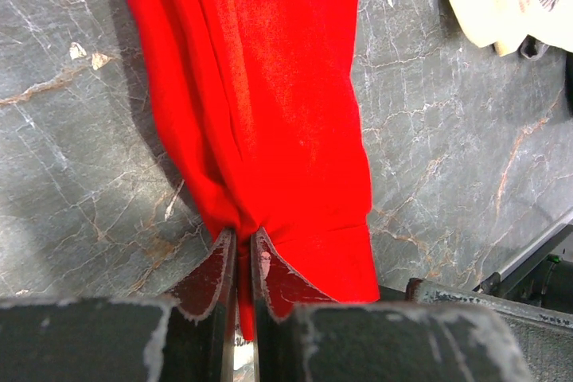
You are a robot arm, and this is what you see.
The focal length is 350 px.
Measured sideways from the fingers, the position of the beige garment at column 496, row 21 is 144 mm right.
The Euclidean distance from the gripper fingertips to the red cloth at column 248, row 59 is 72 mm.
The fingertips would draw even with the beige garment at column 496, row 21 after a forward move of 116 mm.
